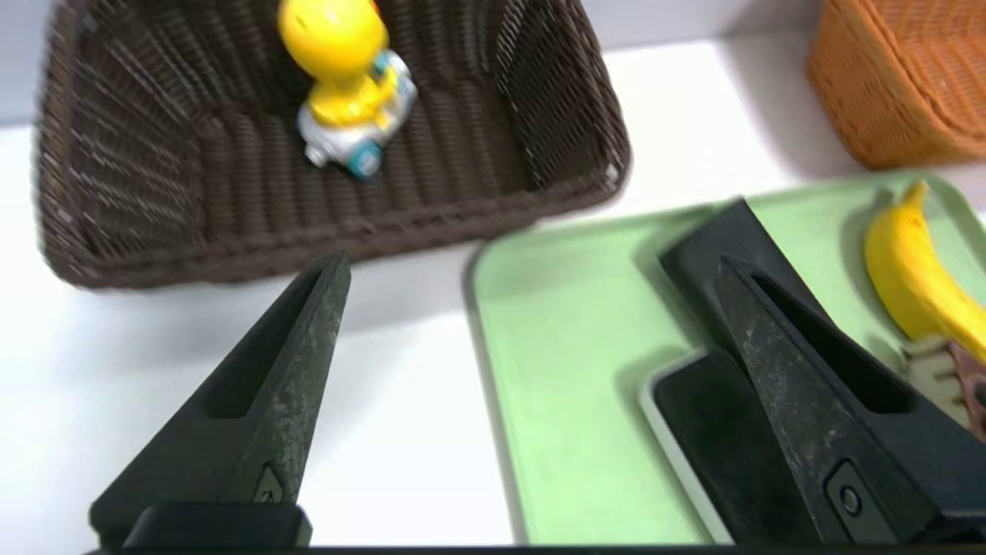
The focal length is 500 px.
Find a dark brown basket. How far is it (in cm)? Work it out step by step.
Location: (139, 230)
Edges: (38, 144), (629, 144)
Apparent size = 629 - 38 = 591 px
True size ~ 30.2 cm
Distance = focal length * true size / apparent size = 500 * 30.2 / 591 = 25.5 cm
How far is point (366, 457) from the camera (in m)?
0.30
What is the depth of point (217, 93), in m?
0.35
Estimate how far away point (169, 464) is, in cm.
6.5
